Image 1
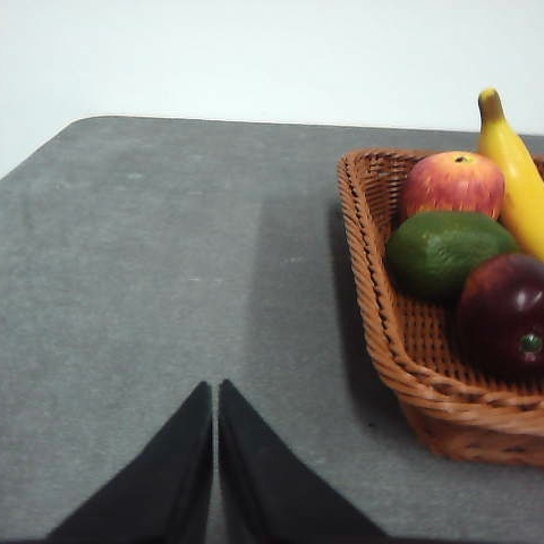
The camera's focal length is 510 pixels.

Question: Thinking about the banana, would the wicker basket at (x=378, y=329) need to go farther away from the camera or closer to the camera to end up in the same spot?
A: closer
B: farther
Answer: B

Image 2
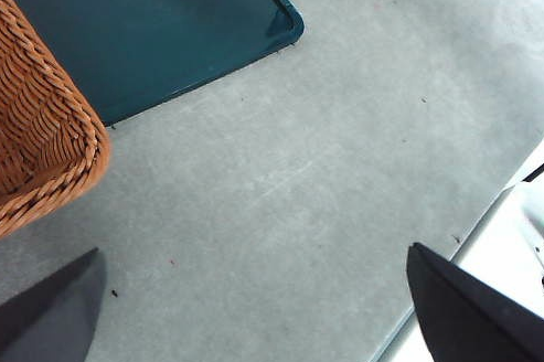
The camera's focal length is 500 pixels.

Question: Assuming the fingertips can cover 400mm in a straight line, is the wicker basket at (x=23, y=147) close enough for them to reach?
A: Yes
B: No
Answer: A

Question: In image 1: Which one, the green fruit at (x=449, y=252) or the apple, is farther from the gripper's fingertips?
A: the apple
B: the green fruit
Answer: A

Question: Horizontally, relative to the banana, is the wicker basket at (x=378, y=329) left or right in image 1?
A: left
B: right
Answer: A

